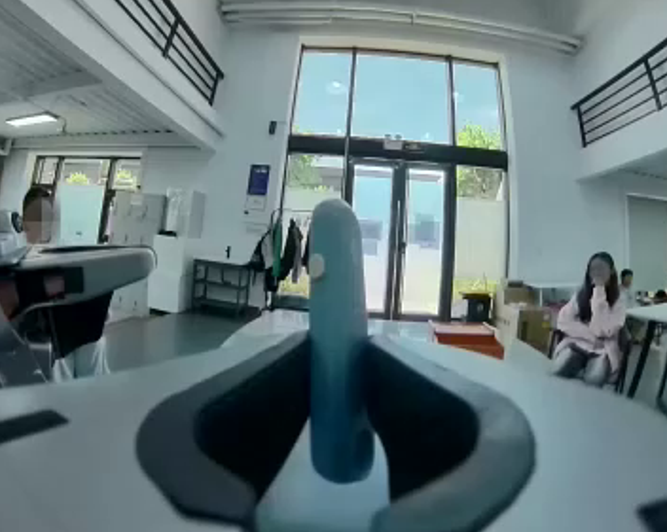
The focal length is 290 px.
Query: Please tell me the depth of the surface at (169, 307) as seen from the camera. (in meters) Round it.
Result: roughly 3.4 metres
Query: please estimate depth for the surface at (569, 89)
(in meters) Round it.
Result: roughly 3.2 metres
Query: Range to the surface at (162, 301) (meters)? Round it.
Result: roughly 3.4 metres
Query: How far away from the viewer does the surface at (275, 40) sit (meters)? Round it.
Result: roughly 3.5 metres
